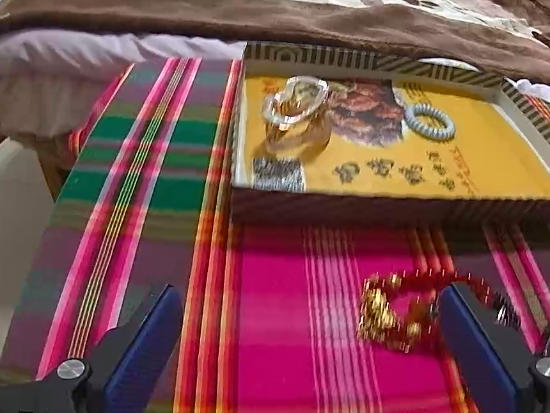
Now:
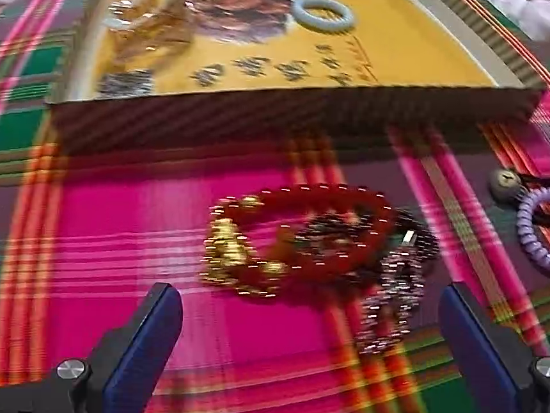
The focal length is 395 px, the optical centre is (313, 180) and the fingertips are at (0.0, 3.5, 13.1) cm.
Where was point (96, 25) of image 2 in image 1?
[239, 108]
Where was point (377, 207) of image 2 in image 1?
[479, 289]
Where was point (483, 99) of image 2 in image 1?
out of view
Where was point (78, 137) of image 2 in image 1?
[247, 213]
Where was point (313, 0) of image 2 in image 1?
[420, 107]
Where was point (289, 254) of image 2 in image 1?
[423, 320]
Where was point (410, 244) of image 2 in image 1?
[502, 318]
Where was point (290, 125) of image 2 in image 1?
[414, 220]
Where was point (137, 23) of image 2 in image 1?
[291, 121]
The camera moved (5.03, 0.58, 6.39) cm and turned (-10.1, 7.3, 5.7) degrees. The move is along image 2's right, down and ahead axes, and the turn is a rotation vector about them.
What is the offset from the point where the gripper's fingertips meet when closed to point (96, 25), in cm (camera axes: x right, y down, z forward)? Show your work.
In image 1: (239, 108)
Lens distortion: too large to triangulate
Depth: about 25.2 cm
Right of the camera: about -16.6 cm
Down from the camera: about -11.9 cm
From the fingertips = (right, down, depth) - fingertips = (-16.6, -11.9, 25.2) - (0.0, 3.5, 13.1) = (-16.6, -15.4, 12.1) cm
Between the fingers? no
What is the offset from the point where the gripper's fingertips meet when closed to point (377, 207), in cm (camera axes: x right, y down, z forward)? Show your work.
In image 1: (479, 289)
Lens distortion: too large to triangulate
Depth: about 18.3 cm
Right of the camera = (x - centre x) * depth / focal length = (377 - 313) * 18.3 / 395 = 3.0 cm
Down from the camera = (y - centre y) * depth / focal length = (207 - 180) * 18.3 / 395 = 1.3 cm
From the fingertips = (right, down, depth) - fingertips = (3.0, 1.3, 18.3) - (0.0, 3.5, 13.1) = (3.0, -2.2, 5.2) cm
Between the fingers? no
